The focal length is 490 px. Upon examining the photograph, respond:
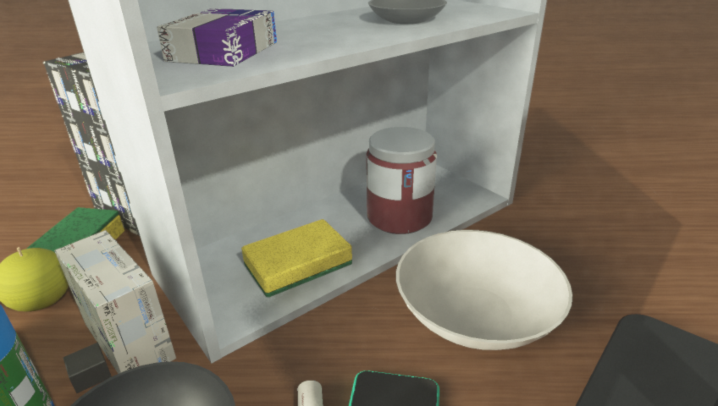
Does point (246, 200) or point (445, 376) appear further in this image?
point (246, 200)

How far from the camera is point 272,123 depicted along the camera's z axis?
24.14 inches

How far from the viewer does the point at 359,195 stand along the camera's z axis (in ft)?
2.375

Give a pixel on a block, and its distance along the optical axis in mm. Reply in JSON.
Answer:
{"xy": [86, 367], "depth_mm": 446}

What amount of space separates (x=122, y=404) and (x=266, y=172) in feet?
1.044

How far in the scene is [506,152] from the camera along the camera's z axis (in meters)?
0.682

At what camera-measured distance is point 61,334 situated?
1.682 ft

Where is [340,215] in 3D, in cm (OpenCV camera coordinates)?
(-2.5, 1.7, 68.0)

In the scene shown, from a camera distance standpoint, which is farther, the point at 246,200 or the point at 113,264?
the point at 246,200

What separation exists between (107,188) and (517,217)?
1.834 feet

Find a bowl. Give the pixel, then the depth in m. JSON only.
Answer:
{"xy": [406, 14], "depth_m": 0.513}

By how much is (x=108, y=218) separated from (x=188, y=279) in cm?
28.1

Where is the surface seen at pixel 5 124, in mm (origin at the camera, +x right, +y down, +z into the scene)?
(-732, -162, 1020)

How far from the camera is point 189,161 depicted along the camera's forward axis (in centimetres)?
56.5

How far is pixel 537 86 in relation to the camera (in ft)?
3.829

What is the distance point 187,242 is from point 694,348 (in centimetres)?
47.8

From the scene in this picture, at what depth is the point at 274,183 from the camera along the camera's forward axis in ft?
2.143

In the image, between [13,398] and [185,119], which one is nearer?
[13,398]

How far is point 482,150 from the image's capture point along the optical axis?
0.716m

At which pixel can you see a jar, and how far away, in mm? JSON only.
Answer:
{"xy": [400, 179], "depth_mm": 589}
